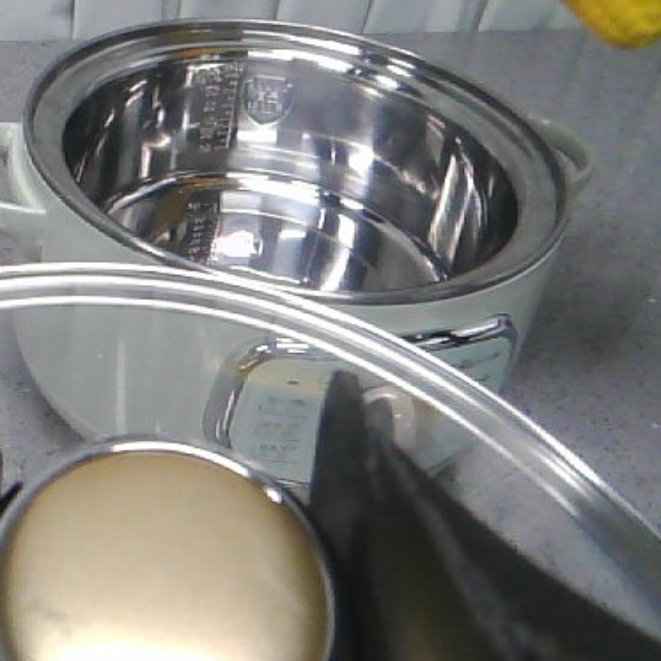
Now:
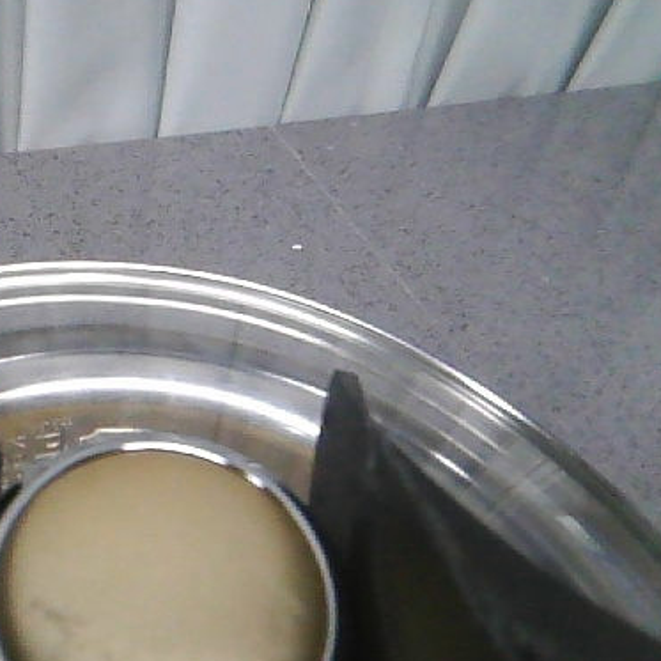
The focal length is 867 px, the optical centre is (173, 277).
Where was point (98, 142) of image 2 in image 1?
hidden
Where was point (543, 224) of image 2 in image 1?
[557, 98]
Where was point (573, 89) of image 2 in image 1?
hidden
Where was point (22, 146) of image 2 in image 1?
hidden
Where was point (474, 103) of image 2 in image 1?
[515, 31]
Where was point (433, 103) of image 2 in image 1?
[482, 27]
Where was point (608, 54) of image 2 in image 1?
hidden
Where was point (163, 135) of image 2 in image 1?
hidden
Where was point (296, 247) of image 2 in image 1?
hidden
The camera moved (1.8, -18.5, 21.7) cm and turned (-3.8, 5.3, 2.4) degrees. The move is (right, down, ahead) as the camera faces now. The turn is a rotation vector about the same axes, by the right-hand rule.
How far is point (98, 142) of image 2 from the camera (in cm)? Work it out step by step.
Match in image 1: hidden, so can't triangulate
Estimated depth ≈ 56.6 cm
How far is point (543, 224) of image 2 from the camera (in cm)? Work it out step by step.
Match in image 1: (557, 98)
Lens distortion: small
With the camera's turn undone = (557, 98) rotated by (3.8, -5.3, -2.4) degrees = (461, 31)
Parallax in y = 31 - 224 = -193 px
Pixels from centre = 31 - 277 = -246 px
Depth = (focal length * move down - pixels from centre * move ahead) / parallax = (867 * (-18.5) - (-246) * 21.7) / (-193) = (-16039.5 - (-5338.2)) / (-193) = -10701.3 / (-193) = 55.4 cm
